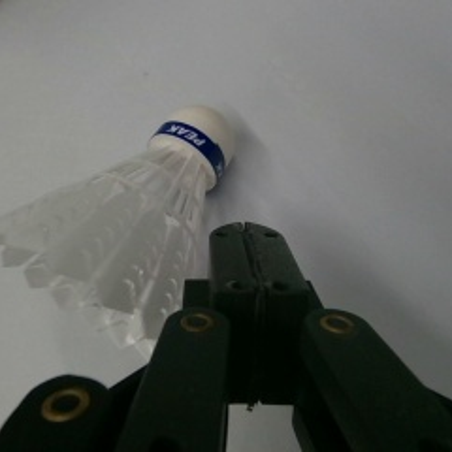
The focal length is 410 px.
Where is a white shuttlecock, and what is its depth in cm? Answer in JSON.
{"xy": [100, 240], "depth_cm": 14.7}
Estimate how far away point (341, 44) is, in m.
0.149
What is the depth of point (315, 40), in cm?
15.3
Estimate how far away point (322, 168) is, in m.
0.135
